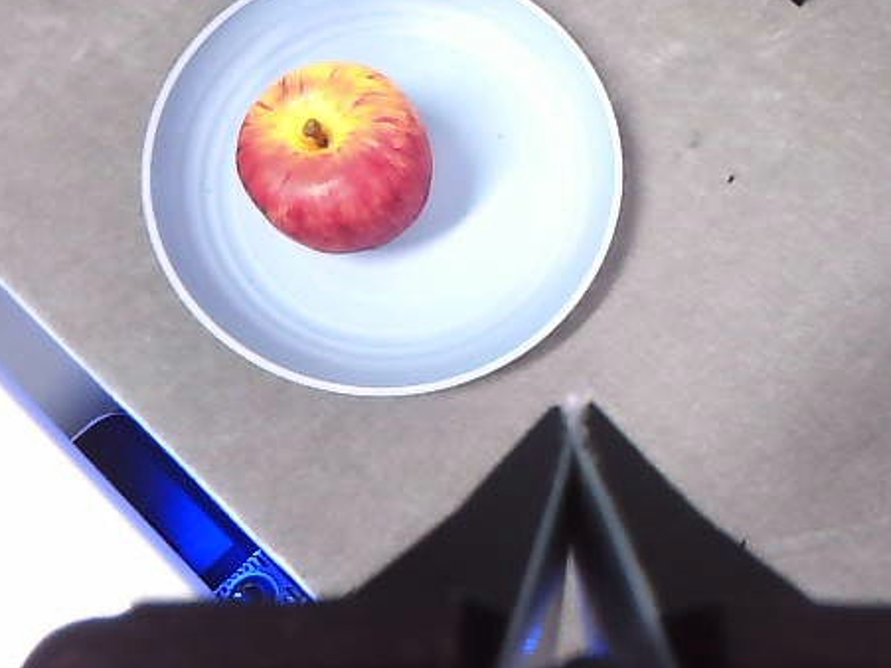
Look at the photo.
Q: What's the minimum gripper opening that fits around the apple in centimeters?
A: 7.4
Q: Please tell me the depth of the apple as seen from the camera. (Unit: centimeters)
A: 32.9
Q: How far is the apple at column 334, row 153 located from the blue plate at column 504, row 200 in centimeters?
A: 9.6
